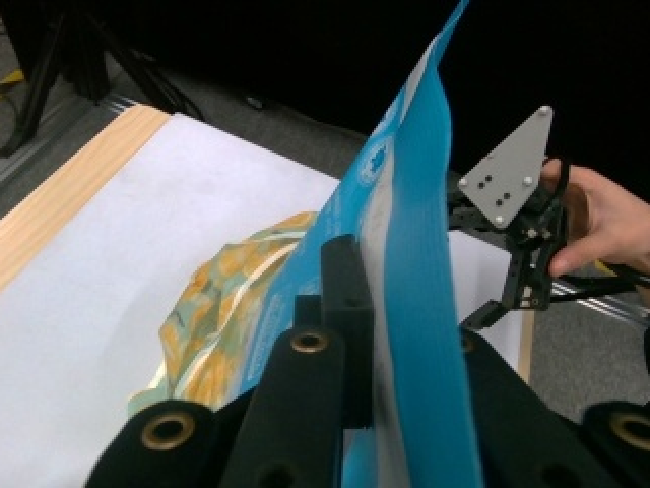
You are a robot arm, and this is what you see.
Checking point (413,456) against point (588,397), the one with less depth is point (413,456).
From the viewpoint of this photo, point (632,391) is 1.322 m away.
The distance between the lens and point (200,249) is 0.477 m.
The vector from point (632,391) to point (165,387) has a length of 1.445 m.
